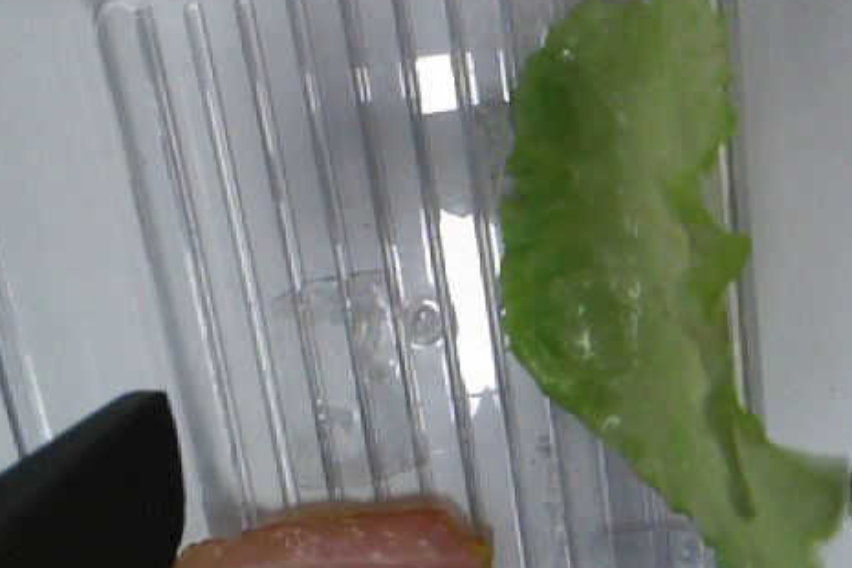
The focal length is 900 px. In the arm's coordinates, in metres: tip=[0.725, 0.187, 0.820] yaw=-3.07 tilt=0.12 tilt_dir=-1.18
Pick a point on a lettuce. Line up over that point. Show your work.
Lettuce: pixel (620, 270)
Where the gripper would land: (523, 266)
Gap right in the picture ≈ 0.020 m
Gap up in the picture ≈ 0.003 m
Picture right, in the arm's axes = (cos(yaw), sin(yaw)) = (cos(-3.07), sin(-3.07)) = (-0.997, -0.072)
Picture up, in the arm's axes = (-sin(yaw), cos(yaw)) = (0.072, -0.997)
Move = gap right · picture right + gap up · picture up = 0.020 · (-0.997, -0.072) + 0.003 · (0.072, -0.997) = (-0.020, -0.004) m
Target = tip + move = (0.725, 0.187) + (-0.020, -0.004) = (0.705, 0.183) m
Length of the move = √((-0.020)² + (-0.004)²) = 0.02040 m
Lined up to begin with (within 0.02 m)? 0.02040 ≥ 0.02, so no
